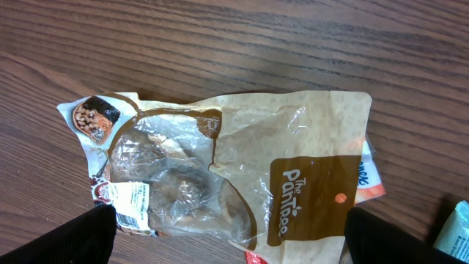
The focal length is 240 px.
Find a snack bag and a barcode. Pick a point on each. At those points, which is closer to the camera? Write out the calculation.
Snack bag: pixel (230, 167), depth ≈ 17.3 cm
Barcode: pixel (126, 221), depth ≈ 20.8 cm
Comparison: 17.3 < 20.8
Answer: snack bag
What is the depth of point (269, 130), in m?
0.157
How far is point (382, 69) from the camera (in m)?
0.173
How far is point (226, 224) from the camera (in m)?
0.185
